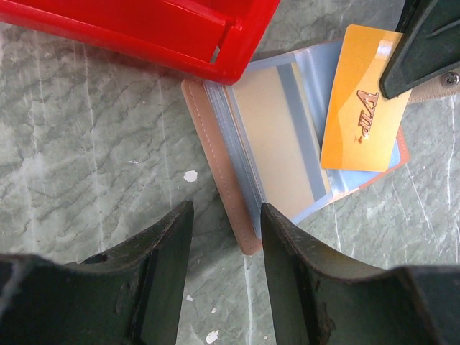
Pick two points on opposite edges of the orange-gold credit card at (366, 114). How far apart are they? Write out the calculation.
Physical span ~ 8.4 cm
Edge pixels: (356, 169), (383, 30)
Span in pixels = sqrt((383 - 356)**2 + (169 - 30)**2) = 142 px
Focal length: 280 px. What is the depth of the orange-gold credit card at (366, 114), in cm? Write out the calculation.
Distance = focal length * physical span / span in pixels = 280 * 8.4 / 142 = 16.6 cm
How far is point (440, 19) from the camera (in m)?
0.15
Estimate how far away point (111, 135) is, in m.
0.14
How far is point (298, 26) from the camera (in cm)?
18.4
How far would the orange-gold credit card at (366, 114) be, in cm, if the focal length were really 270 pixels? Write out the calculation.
Distance = focal length * physical span / span in pixels = 270 * 8.4 / 142 = 16.0 cm
